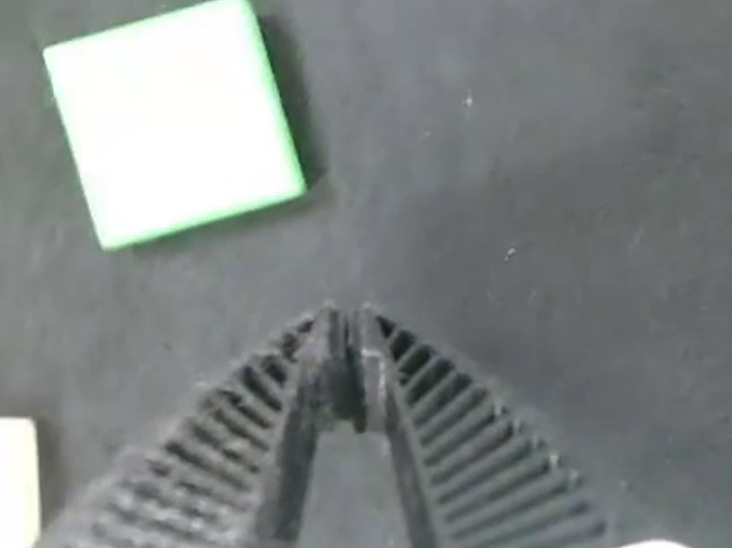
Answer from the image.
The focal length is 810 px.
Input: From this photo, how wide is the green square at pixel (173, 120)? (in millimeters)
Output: The width across the green square at pixel (173, 120) works out to 36 mm.
